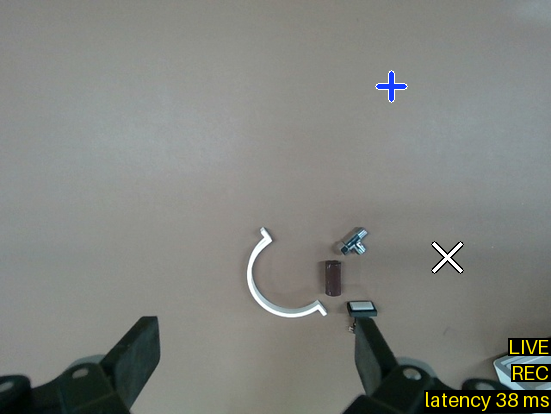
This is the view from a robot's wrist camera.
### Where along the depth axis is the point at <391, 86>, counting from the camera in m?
0.591

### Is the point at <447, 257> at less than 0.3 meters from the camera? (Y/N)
N

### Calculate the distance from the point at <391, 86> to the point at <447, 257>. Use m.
0.334

